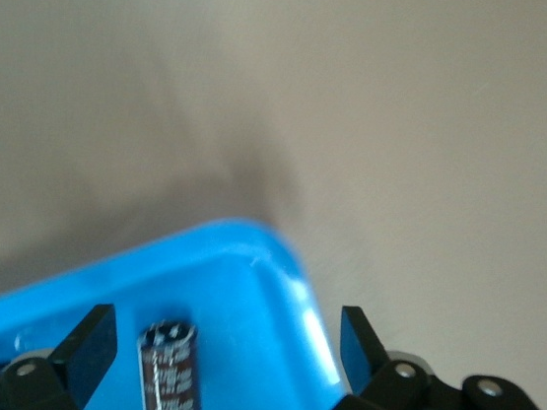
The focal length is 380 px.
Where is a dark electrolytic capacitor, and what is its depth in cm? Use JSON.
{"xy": [168, 368], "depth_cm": 18.3}
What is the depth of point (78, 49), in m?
0.185
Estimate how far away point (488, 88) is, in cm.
20.8
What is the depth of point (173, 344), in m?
0.184
